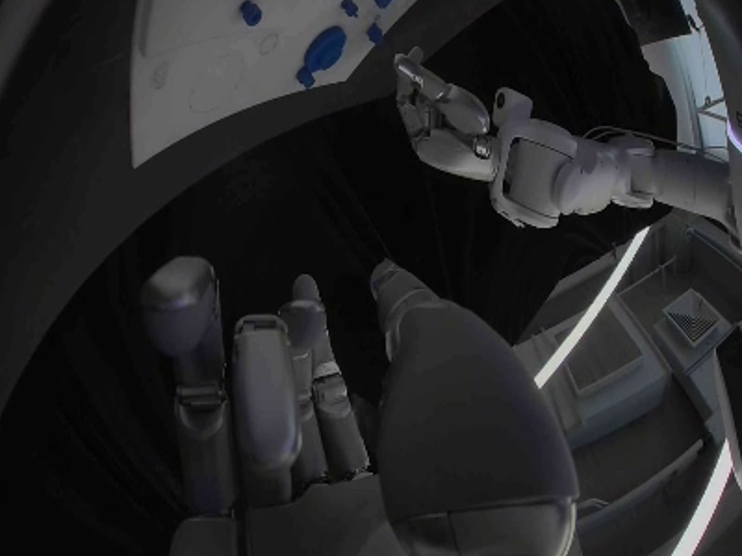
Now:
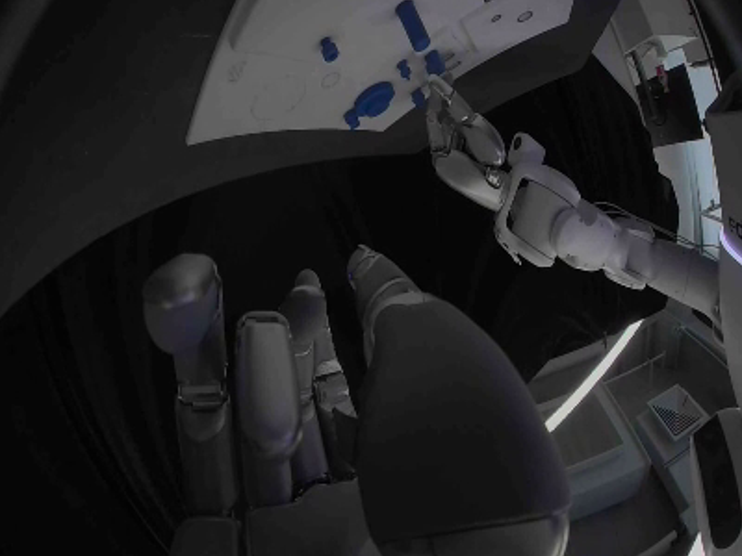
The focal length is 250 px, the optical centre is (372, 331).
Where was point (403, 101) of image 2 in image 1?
[359, 42]
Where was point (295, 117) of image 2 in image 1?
[242, 96]
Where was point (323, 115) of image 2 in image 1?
[272, 83]
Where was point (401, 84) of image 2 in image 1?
[351, 24]
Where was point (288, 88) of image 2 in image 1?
[223, 69]
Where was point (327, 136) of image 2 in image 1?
[284, 103]
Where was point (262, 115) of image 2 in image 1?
[205, 107]
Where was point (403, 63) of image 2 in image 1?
[347, 1]
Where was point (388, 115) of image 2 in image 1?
[346, 62]
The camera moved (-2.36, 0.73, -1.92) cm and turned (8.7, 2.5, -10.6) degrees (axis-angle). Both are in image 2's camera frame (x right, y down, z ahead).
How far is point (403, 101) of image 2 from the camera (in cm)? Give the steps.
Same point in image 1: (359, 42)
Lens distortion: too large to triangulate
Depth ≈ 35.6 cm
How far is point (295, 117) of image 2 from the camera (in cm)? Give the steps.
Same point in image 1: (242, 96)
Lens distortion: too large to triangulate
Depth ≈ 26.1 cm
